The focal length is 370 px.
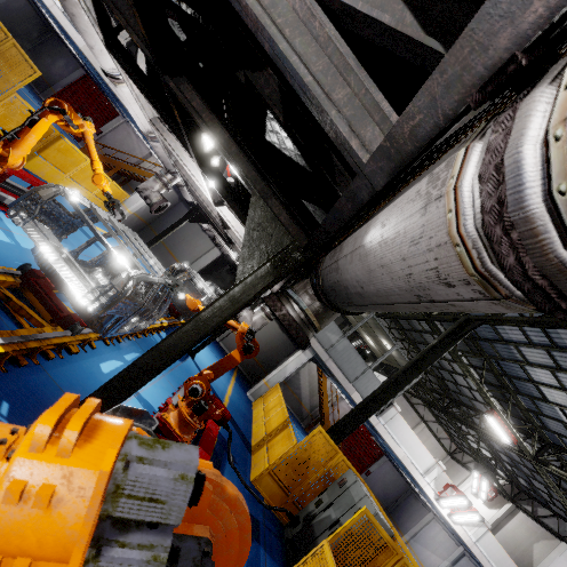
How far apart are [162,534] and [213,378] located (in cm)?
623

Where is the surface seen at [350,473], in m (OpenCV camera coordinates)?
(1.69, 4.78, 8.76)

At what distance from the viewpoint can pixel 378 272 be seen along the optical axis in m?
1.36

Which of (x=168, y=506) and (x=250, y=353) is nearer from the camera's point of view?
(x=168, y=506)

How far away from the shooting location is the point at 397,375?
11.1 m

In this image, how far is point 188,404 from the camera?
644 centimetres

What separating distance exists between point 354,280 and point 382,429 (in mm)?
17628

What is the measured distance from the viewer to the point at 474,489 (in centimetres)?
2410

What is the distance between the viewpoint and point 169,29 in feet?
9.68

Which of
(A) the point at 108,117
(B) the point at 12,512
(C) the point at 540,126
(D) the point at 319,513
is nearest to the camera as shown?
(B) the point at 12,512

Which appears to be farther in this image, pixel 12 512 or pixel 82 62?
pixel 82 62

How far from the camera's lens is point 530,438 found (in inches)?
614

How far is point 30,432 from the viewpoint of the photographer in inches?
24.1

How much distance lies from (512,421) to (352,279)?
1954 centimetres

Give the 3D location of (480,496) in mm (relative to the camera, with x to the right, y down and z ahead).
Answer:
(13544, 14644, 23404)

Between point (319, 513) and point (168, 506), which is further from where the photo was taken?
point (319, 513)

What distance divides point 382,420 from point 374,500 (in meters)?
9.28

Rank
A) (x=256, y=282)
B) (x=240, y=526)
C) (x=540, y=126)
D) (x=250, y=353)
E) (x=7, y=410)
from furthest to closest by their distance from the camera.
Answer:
(x=250, y=353)
(x=7, y=410)
(x=256, y=282)
(x=240, y=526)
(x=540, y=126)

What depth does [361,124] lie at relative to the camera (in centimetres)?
134

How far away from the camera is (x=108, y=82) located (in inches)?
689

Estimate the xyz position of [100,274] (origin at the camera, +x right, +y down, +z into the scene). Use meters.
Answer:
(-4.15, -0.16, 8.61)

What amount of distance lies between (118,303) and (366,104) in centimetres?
456

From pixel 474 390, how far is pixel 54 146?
67.0ft
